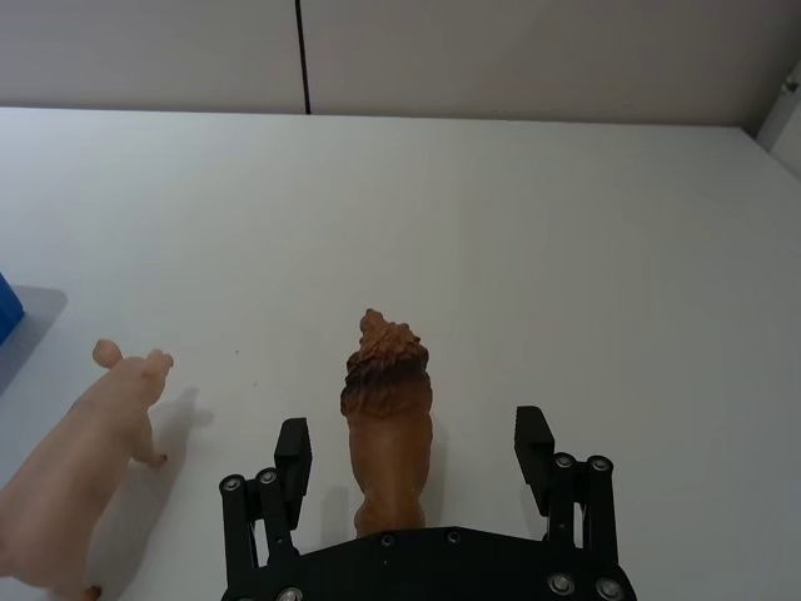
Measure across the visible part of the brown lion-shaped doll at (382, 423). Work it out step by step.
Actual size ≈ 2.9 cm
Endpoints: (347, 423), (432, 423)
Size in the image = 432 - 347 = 85 px
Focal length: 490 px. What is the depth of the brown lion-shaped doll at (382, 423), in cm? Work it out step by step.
Distance from the camera = focal length * actual size / size in the image = 490 * 2.9 / 85 = 16.7 cm
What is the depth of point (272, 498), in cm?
14.2
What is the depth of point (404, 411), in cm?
16.1
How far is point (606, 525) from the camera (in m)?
0.132
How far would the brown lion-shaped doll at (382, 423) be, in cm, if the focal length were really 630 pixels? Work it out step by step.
Distance from the camera = focal length * actual size / size in the image = 630 * 2.9 / 85 = 21.5 cm
